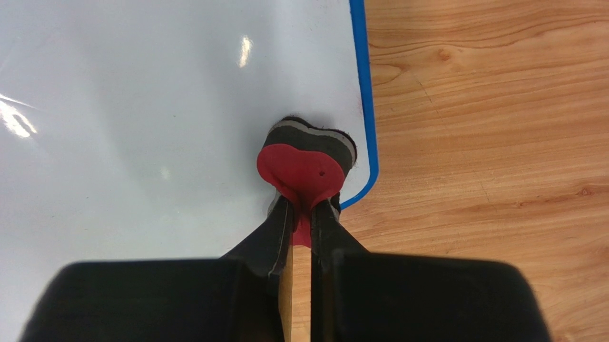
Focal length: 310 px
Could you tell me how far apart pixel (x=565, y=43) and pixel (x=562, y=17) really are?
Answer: around 1.8cm
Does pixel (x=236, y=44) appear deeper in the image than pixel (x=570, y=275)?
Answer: no
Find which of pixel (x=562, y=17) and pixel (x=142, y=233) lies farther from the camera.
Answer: pixel (x=562, y=17)
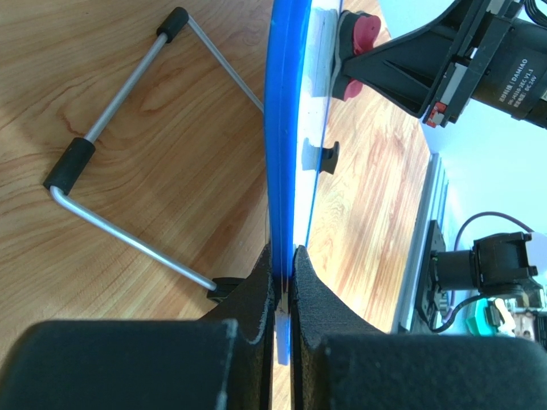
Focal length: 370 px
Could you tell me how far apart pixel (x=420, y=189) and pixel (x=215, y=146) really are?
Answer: around 48.9cm
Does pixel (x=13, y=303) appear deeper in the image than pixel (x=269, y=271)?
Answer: yes
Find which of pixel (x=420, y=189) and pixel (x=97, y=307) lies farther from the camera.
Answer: pixel (x=420, y=189)
